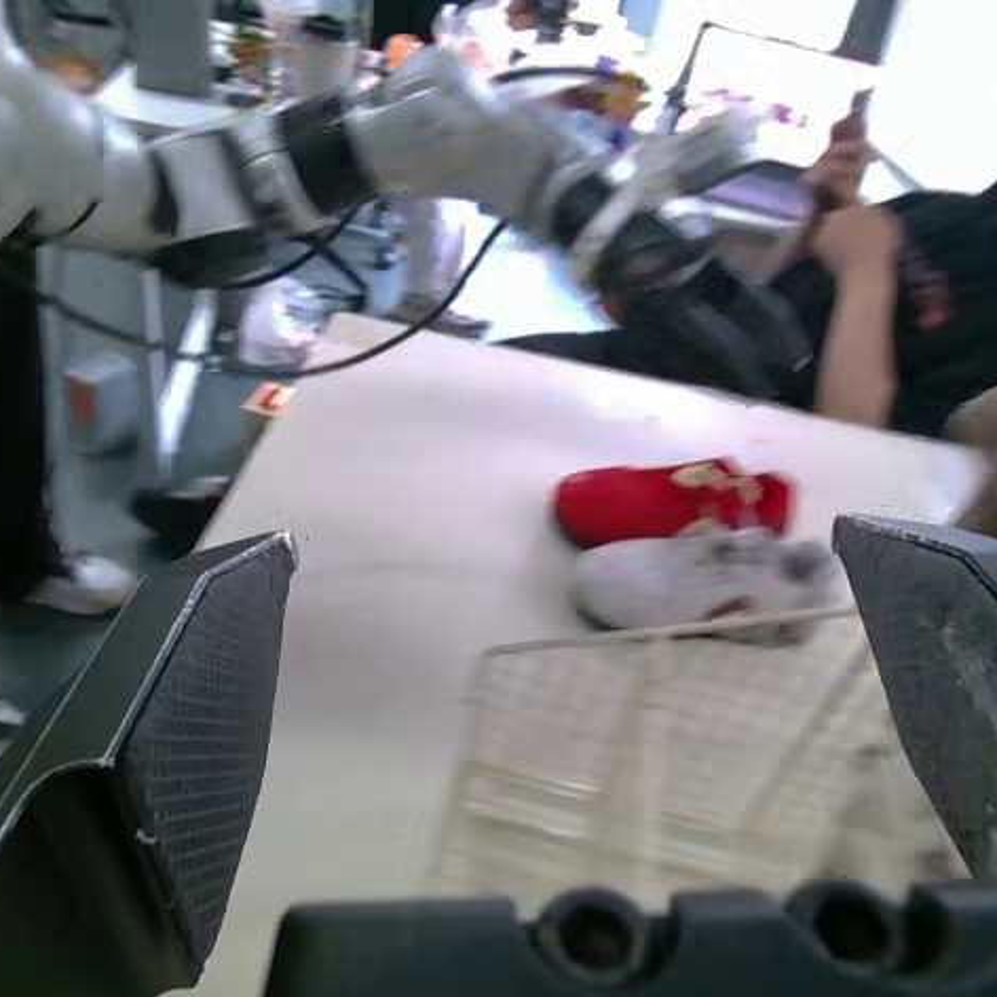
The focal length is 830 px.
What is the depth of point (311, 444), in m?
0.573
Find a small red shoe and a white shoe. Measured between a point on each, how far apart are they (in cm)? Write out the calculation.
Small red shoe: pixel (605, 505), depth ≈ 53.3 cm
White shoe: pixel (93, 586), depth ≈ 116.3 cm
Difference across the image ≈ 66.3 cm
Depth difference = 116.3 - 53.3 = 63.0 cm
Distance = sqrt(difference across the image^2 + depth difference^2) = sqrt(66.3^2 + 63.0^2) = 91.5 cm
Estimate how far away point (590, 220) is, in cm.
41.0
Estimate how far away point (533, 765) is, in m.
0.409
